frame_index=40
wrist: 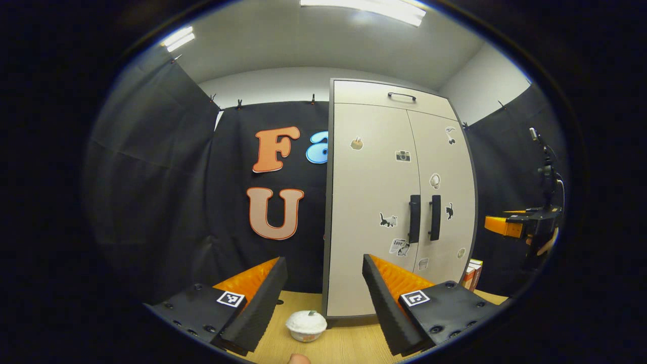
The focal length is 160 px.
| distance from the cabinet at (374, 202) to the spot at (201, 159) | 0.986 m |
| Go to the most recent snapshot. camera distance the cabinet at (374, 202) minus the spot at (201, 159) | -0.382 m |
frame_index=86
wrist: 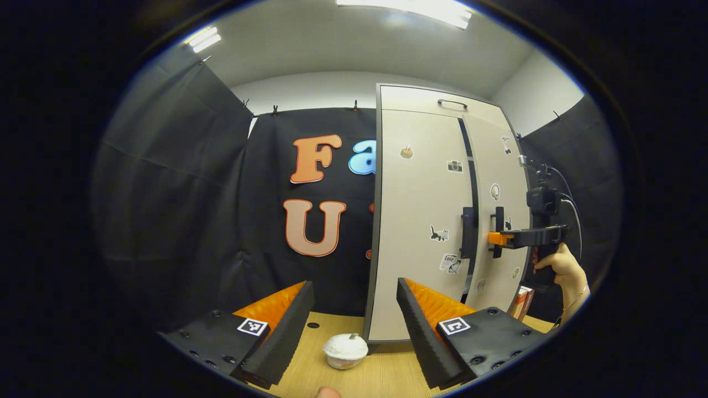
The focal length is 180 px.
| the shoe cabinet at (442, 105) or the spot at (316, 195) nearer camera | the shoe cabinet at (442, 105) |
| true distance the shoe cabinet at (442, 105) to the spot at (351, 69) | 1.938 m |
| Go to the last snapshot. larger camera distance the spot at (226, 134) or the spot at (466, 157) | the spot at (226, 134) |
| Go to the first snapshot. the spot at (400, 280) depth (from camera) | 0.087 m |
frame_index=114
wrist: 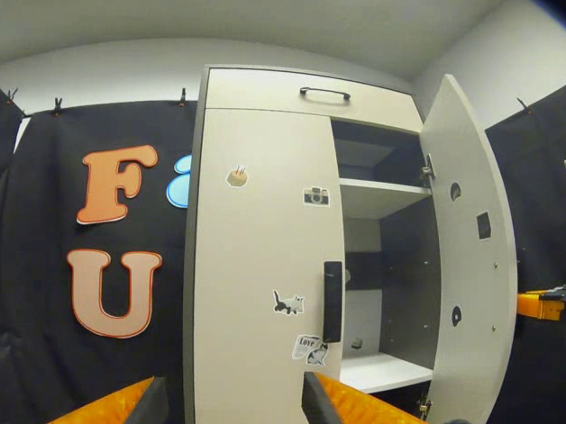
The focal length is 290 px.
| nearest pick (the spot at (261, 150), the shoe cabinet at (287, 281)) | the shoe cabinet at (287, 281) |
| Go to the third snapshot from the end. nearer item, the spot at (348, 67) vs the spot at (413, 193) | the spot at (413, 193) |
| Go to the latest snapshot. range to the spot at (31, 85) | 1.292 m |
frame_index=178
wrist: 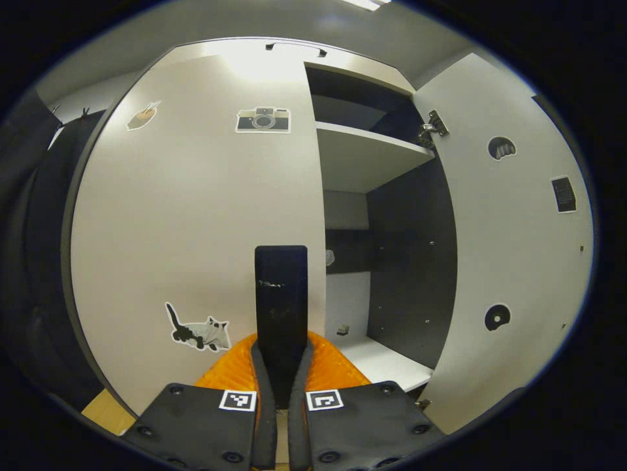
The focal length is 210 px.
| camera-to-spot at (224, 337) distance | 0.147 m |
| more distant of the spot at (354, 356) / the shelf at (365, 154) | the spot at (354, 356) |
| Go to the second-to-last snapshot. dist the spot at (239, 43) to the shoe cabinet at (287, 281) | 2.193 m |
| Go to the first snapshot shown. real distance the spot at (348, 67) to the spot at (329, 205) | 2.339 m |
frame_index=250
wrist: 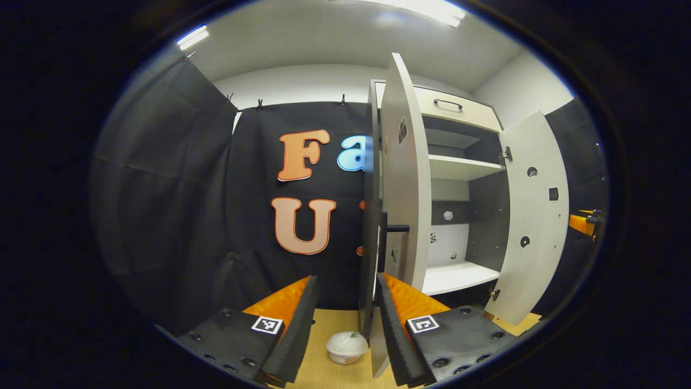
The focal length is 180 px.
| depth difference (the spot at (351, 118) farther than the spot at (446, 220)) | 0.262 m |
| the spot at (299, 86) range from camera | 1.358 m |
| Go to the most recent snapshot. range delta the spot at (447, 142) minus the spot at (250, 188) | -0.151 m |
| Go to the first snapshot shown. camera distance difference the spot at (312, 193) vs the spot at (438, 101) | 0.406 m |
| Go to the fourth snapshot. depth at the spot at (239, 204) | 0.167 m |
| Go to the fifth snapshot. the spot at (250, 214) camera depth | 0.827 m |
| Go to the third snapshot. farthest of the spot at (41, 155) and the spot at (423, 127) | the spot at (41, 155) |
